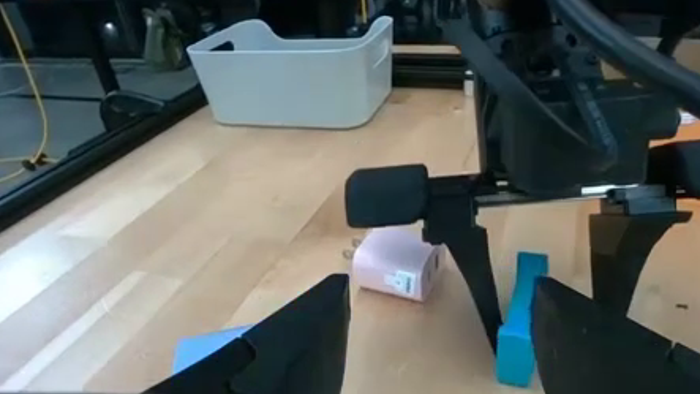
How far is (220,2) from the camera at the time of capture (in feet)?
6.869

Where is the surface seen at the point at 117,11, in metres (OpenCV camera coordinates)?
(-1.623, -1.297, 3.736)

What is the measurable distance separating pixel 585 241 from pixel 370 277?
14.4cm

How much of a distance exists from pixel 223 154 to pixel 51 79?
399.6 cm

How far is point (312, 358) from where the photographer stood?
0.246 feet

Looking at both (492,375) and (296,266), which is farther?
(296,266)

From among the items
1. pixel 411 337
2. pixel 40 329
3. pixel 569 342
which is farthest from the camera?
pixel 40 329

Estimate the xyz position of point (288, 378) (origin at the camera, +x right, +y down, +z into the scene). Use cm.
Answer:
(-0.8, 2.3, 6.5)

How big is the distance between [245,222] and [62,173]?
0.197 metres

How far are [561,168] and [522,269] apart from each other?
10.1 cm

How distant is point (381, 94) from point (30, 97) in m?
3.779

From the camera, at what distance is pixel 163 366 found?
0.917 feet

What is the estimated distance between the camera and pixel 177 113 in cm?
59.2

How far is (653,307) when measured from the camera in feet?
0.868

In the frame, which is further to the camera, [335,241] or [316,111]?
[316,111]

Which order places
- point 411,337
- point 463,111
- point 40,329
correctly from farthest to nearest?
point 463,111 > point 40,329 > point 411,337

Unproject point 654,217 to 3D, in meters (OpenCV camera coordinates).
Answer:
(0.137, 0.009, 0.219)

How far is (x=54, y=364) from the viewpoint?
0.954 ft

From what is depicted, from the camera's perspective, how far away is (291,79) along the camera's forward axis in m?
0.501

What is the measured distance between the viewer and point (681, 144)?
0.215 metres

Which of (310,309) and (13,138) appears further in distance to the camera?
(13,138)

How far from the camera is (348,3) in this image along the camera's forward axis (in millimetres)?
2271

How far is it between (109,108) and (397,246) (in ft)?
1.389
